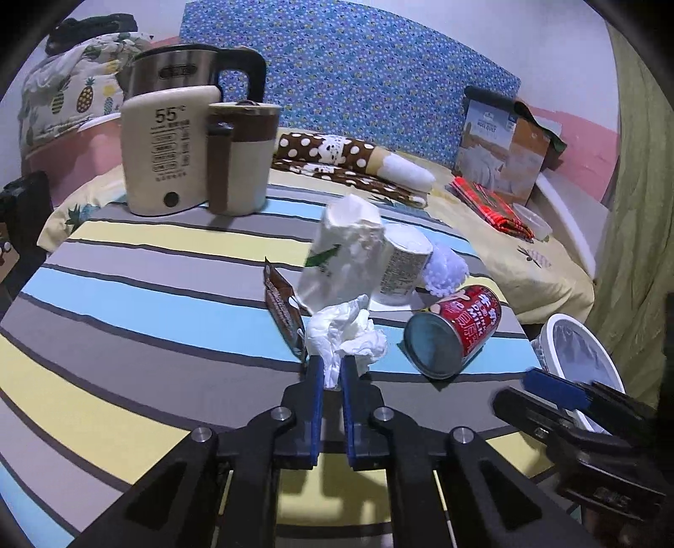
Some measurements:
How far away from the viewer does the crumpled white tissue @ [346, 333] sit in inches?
5.5
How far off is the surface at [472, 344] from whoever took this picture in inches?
6.1
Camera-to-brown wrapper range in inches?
6.8
